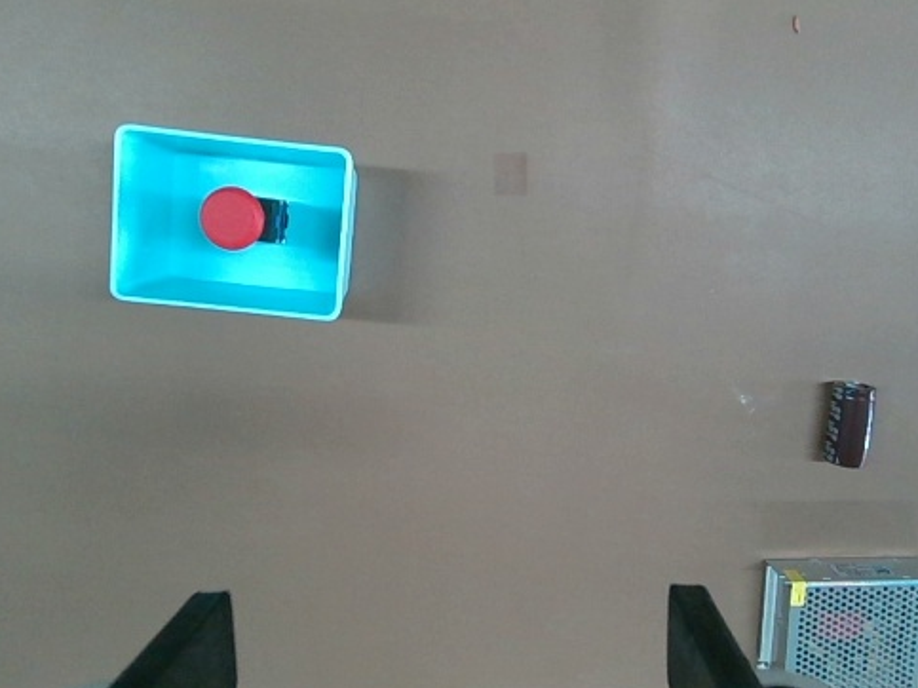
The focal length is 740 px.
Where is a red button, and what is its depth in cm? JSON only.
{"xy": [232, 213], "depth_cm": 44.9}
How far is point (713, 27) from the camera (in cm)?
52.6
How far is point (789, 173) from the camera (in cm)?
54.5
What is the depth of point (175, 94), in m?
0.52
